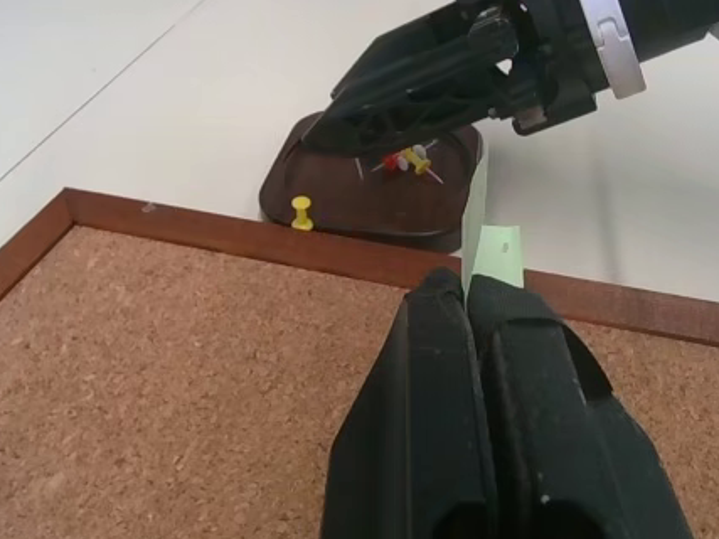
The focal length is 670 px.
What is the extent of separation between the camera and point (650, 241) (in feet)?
0.842

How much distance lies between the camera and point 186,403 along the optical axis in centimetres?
20.2

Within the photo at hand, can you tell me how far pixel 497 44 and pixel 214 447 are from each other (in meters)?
0.142

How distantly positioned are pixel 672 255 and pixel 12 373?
9.30 inches

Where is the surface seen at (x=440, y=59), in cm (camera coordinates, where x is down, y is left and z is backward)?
(-6.5, -2.5, -20.3)

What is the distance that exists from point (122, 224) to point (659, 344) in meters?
0.202

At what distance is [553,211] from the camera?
0.272 m

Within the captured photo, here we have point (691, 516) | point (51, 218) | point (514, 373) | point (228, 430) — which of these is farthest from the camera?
point (51, 218)

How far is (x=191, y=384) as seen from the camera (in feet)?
0.680

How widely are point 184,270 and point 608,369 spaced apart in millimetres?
150

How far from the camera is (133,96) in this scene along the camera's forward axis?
384mm

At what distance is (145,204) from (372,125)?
104 millimetres

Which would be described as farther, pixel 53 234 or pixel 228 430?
pixel 53 234

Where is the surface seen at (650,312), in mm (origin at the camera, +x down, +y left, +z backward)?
(14, -95, -211)

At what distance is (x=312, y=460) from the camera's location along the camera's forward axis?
185mm

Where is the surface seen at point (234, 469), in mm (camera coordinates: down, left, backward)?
(54, 34, -185)

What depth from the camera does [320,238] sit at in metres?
0.248

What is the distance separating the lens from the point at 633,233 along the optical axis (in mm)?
261

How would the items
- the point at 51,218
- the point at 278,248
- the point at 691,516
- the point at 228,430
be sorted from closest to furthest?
the point at 691,516 < the point at 228,430 < the point at 278,248 < the point at 51,218

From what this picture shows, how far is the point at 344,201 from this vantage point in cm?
26.7

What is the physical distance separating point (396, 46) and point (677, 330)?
13.3 centimetres

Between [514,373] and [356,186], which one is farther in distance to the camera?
[356,186]

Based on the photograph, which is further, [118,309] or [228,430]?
[118,309]
